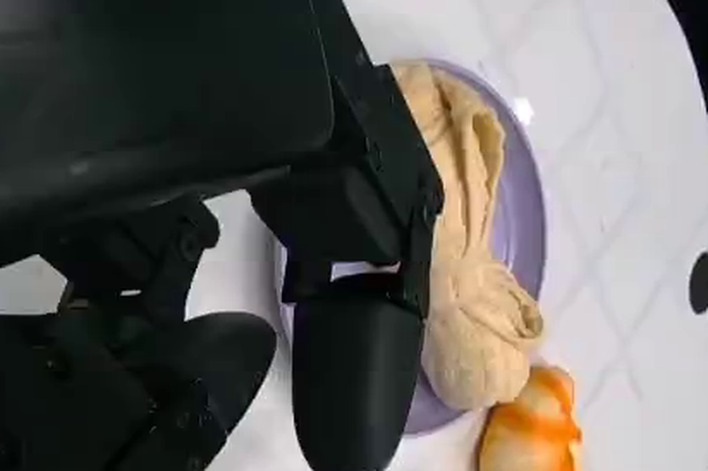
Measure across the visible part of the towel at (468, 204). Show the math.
Physical span ≈ 17.7 cm
Opposite edges: (456, 78), (489, 406)
Apparent span = √((489 − 456)² + (406 − 78)²) = 330 px
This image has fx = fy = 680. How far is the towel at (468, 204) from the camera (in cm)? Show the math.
Depth = focal length × physical span ÷ apparent span = 680 × 17.7 ÷ 330 = 36.5 cm
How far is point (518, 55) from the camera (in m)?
0.424
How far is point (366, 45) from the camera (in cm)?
34.8
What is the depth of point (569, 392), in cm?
45.9
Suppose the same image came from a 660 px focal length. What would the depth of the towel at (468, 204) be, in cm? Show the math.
Depth = focal length × physical span ÷ apparent span = 660 × 17.7 ÷ 330 = 35.4 cm
